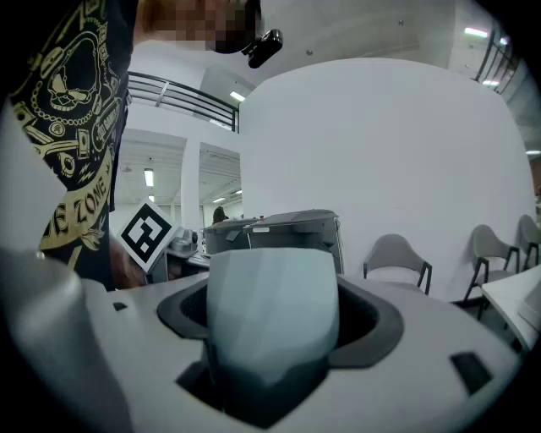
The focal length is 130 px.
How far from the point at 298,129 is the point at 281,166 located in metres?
0.503

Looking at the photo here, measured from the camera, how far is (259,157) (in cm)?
180.2

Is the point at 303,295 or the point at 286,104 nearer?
the point at 303,295

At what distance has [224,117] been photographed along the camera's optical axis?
2028 mm

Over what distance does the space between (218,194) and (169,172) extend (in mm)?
2282

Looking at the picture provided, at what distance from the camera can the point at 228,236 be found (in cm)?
108.1

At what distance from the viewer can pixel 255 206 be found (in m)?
1.892

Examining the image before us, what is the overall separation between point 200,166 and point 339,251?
2.980 m

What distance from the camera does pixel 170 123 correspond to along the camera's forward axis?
1236 millimetres

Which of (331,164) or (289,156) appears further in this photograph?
(289,156)

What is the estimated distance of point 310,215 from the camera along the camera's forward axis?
2.317ft

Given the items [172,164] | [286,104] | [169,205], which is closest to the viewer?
[286,104]

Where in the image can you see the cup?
(270, 314)

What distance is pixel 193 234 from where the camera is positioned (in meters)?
0.199

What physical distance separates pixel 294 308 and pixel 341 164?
133.8cm

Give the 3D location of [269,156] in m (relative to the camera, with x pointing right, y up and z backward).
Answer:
(-0.053, 0.814, -1.684)

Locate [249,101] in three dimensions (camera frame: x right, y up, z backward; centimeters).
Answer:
(-44.9, 217.3, -197.0)

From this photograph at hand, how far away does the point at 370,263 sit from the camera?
83.3cm
